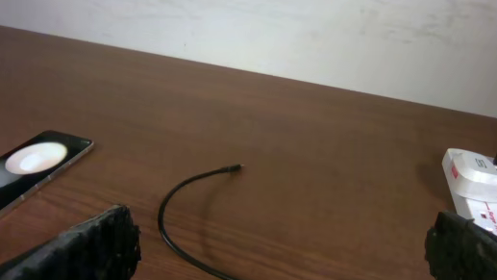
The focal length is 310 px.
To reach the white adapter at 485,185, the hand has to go right.
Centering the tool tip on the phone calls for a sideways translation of 285 millimeters left.
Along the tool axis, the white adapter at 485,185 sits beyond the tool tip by 193 millimeters.
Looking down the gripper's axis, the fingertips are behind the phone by 190 millimeters.
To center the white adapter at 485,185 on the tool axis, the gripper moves 210 millimeters right and 137 millimeters down.
